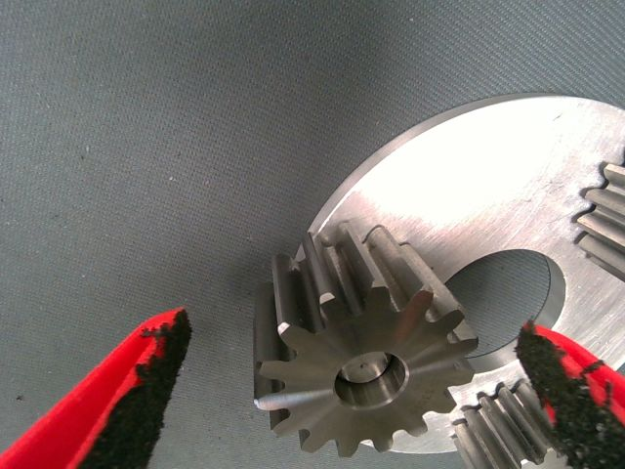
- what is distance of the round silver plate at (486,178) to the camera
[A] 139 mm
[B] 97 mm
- B
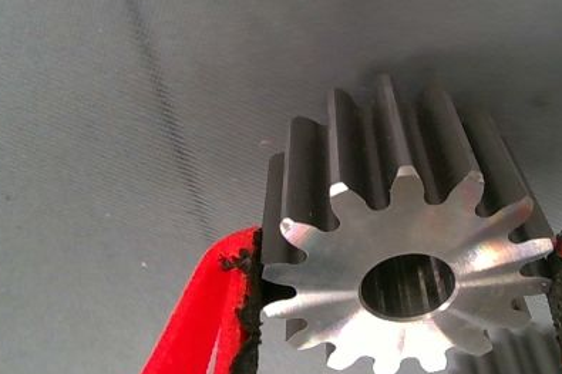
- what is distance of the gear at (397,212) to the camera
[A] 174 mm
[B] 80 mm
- B
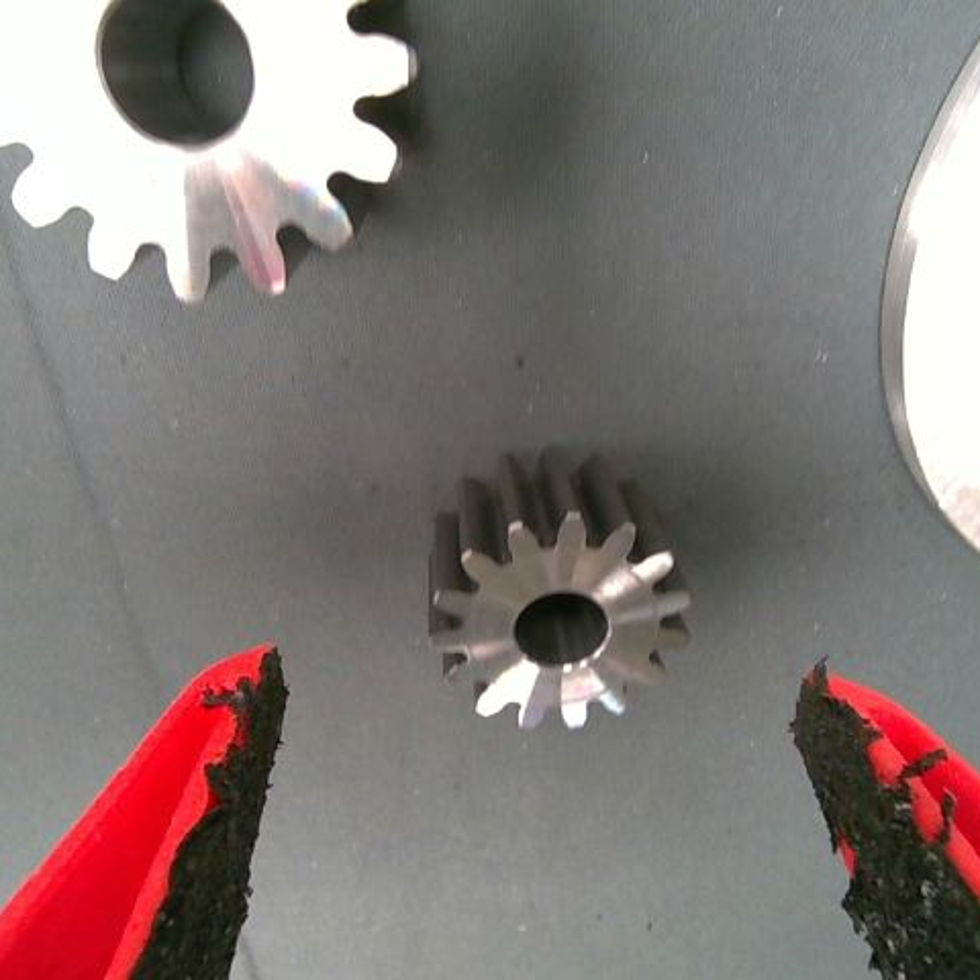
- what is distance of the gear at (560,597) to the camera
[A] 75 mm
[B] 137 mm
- B
